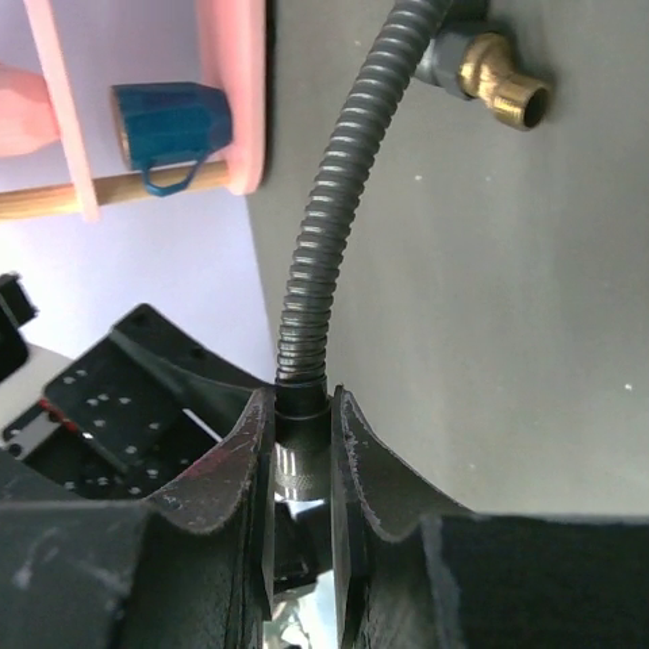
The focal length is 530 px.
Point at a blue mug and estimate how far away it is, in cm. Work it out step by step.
Position in the image: (168, 122)
Endpoints: (120, 143), (232, 130)
Apparent span = sqrt((232 - 120)^2 + (143 - 130)^2) = 113 px
Actual span ≈ 11.4 cm
Distance = focal length * actual span / apparent span = 530 * 11.4 / 113 = 53.5 cm
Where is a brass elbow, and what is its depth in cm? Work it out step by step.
Position in the image: (517, 98)
Endpoints: (468, 48), (540, 120)
Apparent span = sqrt((540 - 468)^2 + (120 - 48)^2) = 102 px
Actual span ≈ 4.2 cm
Distance = focal length * actual span / apparent span = 530 * 4.2 / 102 = 21.8 cm
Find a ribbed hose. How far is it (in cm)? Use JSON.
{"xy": [411, 23], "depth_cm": 13.1}
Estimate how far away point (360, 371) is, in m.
0.473
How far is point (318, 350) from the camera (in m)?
0.142
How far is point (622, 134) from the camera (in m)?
0.193
